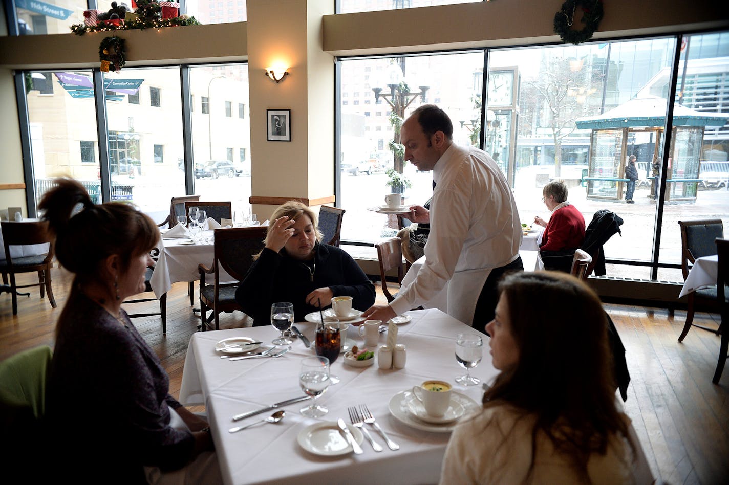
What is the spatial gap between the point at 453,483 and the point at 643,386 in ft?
9.58

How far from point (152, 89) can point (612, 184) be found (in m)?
6.39

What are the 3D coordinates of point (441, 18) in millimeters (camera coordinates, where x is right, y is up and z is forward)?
(859, 2519, 5328)

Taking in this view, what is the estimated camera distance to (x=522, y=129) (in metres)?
5.59

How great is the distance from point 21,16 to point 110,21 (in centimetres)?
202

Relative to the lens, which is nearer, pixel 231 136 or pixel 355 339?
pixel 355 339

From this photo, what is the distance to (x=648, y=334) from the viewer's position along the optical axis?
13.7 ft

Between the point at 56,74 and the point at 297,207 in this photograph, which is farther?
the point at 56,74

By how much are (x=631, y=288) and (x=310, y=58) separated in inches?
175

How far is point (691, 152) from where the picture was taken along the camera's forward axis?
5.04 metres

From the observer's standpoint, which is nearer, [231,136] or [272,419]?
[272,419]

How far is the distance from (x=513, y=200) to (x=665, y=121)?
12.7 ft

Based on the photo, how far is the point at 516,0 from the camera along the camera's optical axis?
16.6ft

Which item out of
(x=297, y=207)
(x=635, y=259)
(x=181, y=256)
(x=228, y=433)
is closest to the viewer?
(x=228, y=433)

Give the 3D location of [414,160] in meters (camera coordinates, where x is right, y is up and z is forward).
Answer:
(0.24, 0.39, 2.28)

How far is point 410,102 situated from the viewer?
19.8 ft

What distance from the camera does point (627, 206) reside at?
5344 millimetres

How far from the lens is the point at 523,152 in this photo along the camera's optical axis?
18.4ft

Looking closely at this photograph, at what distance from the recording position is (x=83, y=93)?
7312 millimetres

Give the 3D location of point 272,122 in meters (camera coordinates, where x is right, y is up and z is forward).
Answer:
(-1.13, 1.47, 5.81)

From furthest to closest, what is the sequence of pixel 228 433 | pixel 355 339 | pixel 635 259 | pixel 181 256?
pixel 635 259 > pixel 181 256 > pixel 355 339 > pixel 228 433

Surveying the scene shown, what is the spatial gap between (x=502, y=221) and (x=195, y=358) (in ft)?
4.64

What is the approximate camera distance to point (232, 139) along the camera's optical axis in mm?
6785
